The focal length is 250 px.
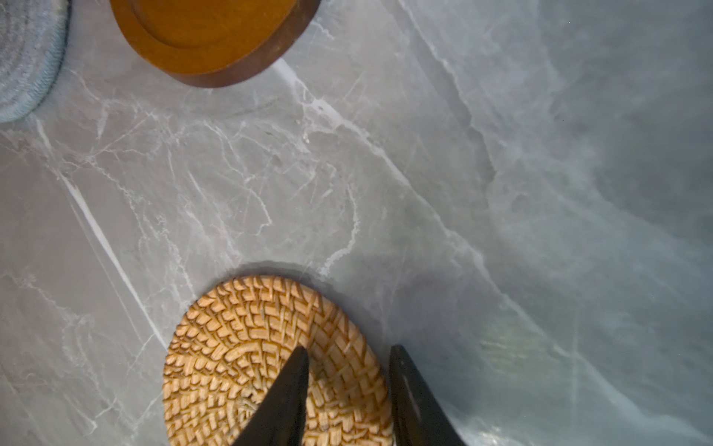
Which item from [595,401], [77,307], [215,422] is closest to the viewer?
[595,401]

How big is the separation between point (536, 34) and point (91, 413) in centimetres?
26.5

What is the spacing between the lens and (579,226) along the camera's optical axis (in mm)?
84

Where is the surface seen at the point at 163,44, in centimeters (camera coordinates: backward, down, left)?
(-11.2, -7.3, 8.3)

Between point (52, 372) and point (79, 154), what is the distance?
117 mm

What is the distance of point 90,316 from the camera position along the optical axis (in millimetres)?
136

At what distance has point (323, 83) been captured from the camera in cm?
10.6

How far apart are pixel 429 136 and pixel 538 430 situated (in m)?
0.105

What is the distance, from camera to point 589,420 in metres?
0.084

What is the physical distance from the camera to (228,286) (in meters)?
0.111

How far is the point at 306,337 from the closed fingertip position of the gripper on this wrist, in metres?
0.020

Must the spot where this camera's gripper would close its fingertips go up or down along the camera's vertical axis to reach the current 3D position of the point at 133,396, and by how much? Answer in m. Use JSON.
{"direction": "down", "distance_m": 0.036}

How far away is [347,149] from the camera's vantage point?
0.103 meters

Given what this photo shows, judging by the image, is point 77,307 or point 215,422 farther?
point 77,307

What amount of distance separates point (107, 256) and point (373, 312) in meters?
0.143

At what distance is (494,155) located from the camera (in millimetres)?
90

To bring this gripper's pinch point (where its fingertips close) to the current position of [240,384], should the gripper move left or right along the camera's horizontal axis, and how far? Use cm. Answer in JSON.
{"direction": "left", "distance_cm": 4.8}

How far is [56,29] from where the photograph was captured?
0.447ft

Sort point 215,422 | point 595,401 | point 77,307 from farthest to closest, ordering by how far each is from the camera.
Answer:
point 77,307 > point 215,422 > point 595,401

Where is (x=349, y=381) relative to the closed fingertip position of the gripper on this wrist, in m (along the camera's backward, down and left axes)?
(-0.002, 0.008, 0.000)

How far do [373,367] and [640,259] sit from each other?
95mm

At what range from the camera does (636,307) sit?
0.081 metres

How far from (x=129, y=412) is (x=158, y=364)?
33mm

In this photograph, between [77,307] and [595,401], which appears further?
[77,307]

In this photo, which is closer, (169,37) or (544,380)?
(544,380)

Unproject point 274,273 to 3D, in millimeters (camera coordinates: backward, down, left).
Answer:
(-111, 23, 33)

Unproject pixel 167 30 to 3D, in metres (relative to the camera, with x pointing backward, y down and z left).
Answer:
(-0.113, -0.079, 0.082)
